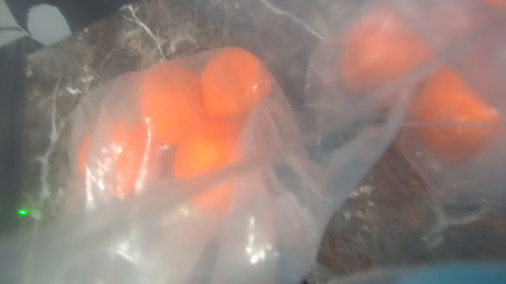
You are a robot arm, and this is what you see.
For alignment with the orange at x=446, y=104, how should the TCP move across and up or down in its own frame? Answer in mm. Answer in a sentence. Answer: Shift 149 mm right and 41 mm up.
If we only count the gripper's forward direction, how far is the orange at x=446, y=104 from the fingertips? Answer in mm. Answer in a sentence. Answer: I'd say 80 mm.
